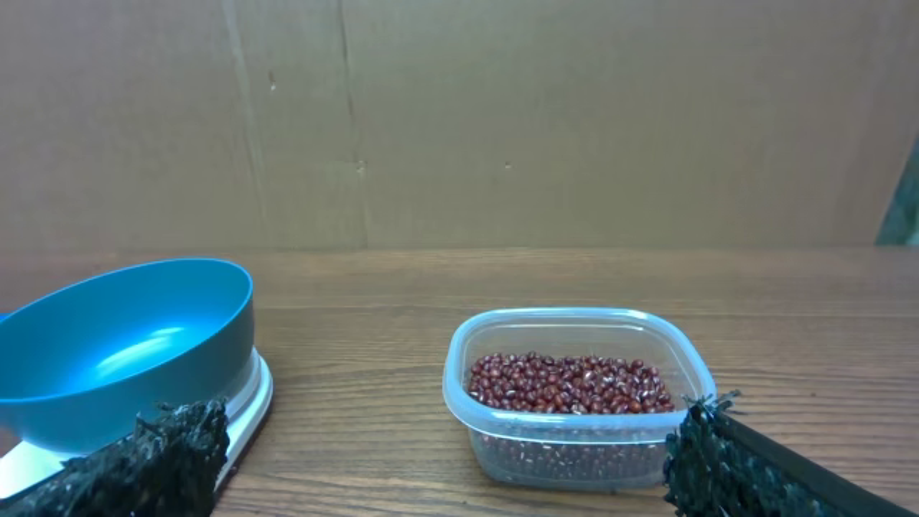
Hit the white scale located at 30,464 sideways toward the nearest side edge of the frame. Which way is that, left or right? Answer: Left.
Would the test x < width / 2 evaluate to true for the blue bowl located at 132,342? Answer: Yes.
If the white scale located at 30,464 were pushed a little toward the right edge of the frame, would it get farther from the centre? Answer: No.
